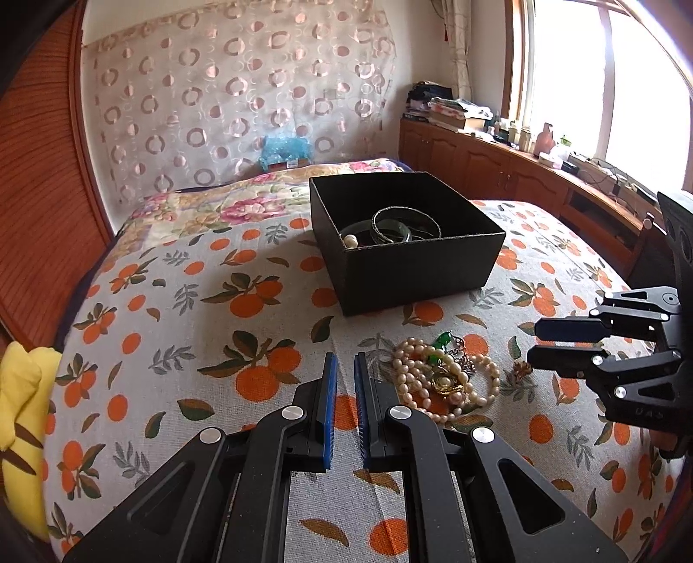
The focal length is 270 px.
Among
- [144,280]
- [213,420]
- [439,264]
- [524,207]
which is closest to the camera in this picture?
[213,420]

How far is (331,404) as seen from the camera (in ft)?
0.280

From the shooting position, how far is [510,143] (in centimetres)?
129.2

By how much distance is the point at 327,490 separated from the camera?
0.104 meters

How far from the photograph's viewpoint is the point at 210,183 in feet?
5.558

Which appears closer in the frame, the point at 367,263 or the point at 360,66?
the point at 367,263

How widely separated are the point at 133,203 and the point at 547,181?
8.846 feet

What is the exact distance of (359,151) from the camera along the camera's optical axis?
1.934 metres

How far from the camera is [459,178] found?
1.541 m

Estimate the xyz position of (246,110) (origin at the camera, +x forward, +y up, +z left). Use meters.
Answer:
(1.463, 1.305, 0.706)

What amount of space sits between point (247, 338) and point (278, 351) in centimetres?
2.4

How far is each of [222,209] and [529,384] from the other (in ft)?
3.755

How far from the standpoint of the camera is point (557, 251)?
26.8 cm

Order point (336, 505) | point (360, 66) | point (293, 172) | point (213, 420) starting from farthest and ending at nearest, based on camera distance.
point (360, 66) > point (293, 172) > point (213, 420) > point (336, 505)

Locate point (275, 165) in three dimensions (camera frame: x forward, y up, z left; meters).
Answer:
(1.666, 0.906, 0.494)

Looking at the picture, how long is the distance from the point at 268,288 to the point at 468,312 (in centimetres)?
15.8

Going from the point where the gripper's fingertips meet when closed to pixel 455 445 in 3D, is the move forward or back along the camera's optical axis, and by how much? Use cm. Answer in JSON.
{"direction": "back", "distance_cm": 6.4}

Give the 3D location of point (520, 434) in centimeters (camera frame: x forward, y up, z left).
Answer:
(11.8, -8.4, -10.5)

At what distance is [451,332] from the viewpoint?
177 mm

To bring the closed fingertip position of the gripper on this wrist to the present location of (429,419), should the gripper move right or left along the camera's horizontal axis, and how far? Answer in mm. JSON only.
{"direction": "right", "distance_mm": 26}

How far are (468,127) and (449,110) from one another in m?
0.174

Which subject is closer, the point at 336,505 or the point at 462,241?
the point at 336,505

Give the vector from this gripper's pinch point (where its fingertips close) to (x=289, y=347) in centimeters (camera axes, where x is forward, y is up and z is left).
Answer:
(3.7, 0.1, 3.6)

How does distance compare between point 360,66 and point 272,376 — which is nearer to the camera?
point 272,376

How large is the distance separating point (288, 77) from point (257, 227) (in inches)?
73.90

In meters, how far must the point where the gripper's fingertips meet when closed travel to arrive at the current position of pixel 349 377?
0.026

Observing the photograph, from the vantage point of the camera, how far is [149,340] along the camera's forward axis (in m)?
0.163
